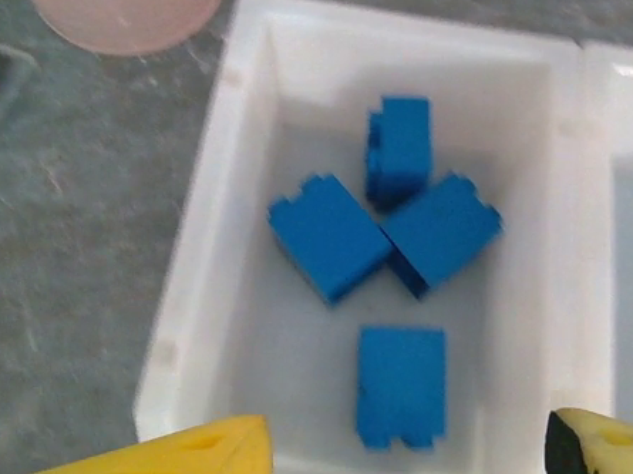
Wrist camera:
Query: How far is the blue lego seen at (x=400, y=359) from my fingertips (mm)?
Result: 109
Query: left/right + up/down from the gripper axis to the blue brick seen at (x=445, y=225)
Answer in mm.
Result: right 16 and down 21
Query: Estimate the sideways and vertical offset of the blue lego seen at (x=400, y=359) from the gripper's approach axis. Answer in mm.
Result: left 1 and down 57
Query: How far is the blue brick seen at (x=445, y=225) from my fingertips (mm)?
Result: 132
